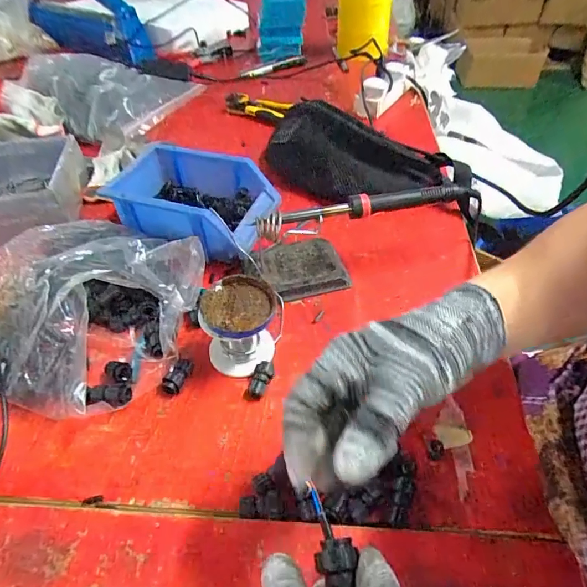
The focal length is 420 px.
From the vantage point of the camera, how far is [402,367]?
214 mm

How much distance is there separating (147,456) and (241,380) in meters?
0.103

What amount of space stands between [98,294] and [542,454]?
1.431 ft

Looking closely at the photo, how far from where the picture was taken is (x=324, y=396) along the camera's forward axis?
234 millimetres

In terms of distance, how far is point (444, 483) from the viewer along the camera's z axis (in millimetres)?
337

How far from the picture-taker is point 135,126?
73.1 centimetres

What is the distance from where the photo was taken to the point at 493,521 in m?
0.317

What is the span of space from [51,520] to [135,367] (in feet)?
0.444

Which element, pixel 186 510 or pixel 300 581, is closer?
pixel 300 581

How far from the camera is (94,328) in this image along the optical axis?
1.441ft

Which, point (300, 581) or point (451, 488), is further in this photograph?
point (451, 488)

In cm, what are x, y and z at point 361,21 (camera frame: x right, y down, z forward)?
(15.6, -62.6, 96.5)

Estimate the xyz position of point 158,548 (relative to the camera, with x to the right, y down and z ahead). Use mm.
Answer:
(-97, 183, 300)

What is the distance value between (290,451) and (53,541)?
0.700 feet

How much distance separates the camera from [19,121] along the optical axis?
0.663 meters

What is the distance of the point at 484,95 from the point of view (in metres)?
2.436

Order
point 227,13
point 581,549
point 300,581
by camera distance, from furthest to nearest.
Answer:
1. point 227,13
2. point 581,549
3. point 300,581

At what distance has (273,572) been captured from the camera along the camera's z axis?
170 mm

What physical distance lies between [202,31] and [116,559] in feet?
3.645

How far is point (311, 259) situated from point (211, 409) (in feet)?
0.695

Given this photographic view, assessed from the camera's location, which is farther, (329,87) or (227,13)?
(227,13)

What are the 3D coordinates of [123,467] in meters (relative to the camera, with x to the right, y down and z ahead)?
(-0.142, 0.145, 0.350)

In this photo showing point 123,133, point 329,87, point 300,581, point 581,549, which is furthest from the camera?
point 329,87
